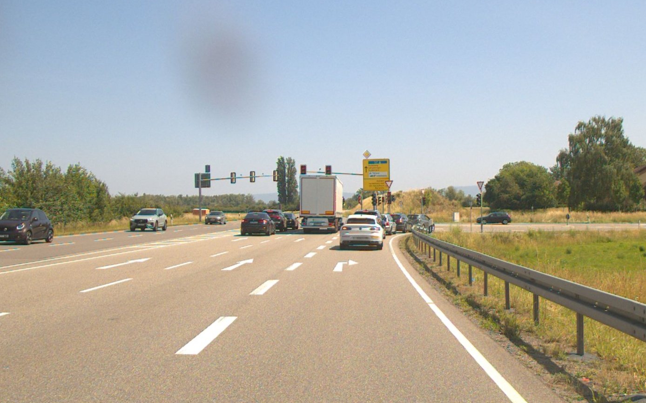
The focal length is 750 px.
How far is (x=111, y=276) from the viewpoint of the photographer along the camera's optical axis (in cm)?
1810

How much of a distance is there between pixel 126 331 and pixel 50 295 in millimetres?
4687

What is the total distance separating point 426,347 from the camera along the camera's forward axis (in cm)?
857

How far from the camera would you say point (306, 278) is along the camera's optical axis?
57.5 feet

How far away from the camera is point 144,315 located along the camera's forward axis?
36.9 ft

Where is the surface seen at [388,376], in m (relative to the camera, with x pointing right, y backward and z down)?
(0.63, -7.14, 1.60)

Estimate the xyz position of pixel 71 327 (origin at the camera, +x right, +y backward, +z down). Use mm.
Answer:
(-3333, -10118, 1600)

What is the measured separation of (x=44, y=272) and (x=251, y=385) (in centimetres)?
1417

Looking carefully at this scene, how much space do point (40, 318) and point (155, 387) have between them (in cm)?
519

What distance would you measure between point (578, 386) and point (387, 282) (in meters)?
10.0

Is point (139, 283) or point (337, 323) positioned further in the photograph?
point (139, 283)

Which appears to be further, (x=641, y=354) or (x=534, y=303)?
(x=534, y=303)

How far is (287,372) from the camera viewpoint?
726 cm

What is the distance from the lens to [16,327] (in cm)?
1026

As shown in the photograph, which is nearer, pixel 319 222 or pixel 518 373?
pixel 518 373

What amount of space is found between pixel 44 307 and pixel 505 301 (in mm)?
7643

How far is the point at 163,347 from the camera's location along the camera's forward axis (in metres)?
8.67

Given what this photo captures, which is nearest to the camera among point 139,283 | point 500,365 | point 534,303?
point 500,365

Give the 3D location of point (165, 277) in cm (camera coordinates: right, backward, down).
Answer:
(-369, -1783, 170)

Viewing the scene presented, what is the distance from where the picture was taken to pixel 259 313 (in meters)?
11.5

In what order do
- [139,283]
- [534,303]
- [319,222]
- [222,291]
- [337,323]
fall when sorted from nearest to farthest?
1. [337,323]
2. [534,303]
3. [222,291]
4. [139,283]
5. [319,222]

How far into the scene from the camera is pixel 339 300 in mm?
13127

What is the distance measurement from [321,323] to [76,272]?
35.7 ft
